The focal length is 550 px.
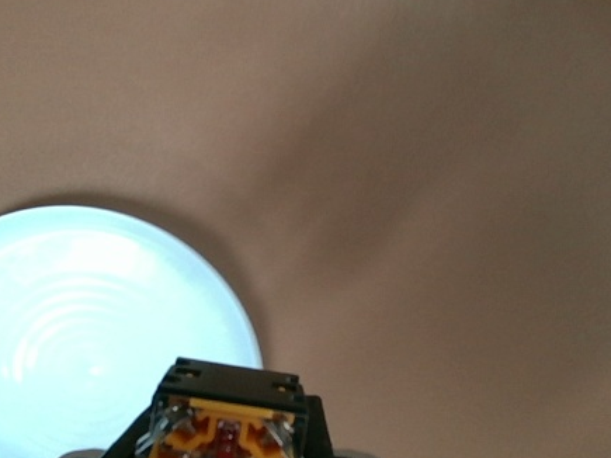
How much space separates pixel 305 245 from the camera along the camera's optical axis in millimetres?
282

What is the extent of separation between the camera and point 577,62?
282mm

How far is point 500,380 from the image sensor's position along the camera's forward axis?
309mm

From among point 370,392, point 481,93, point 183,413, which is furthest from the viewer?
point 370,392

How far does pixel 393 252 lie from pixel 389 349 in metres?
0.054

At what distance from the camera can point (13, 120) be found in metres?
0.255

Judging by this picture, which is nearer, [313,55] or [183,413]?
[183,413]

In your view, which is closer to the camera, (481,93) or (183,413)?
(183,413)

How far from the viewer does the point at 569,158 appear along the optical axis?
0.954 ft

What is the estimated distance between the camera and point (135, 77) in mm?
258

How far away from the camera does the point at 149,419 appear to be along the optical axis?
0.137 m

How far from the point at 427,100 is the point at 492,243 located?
8.3 centimetres

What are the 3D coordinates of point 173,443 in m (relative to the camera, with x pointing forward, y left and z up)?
(0.115, 0.029, -0.047)

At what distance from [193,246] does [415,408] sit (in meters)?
0.152

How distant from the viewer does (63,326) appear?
0.267 meters

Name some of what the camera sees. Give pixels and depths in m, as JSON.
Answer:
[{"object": "orange switch", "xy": [224, 454], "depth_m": 0.114}]

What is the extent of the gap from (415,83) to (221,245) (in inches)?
4.96

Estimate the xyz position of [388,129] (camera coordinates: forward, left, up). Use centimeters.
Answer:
(27.7, -4.1, 4.9)
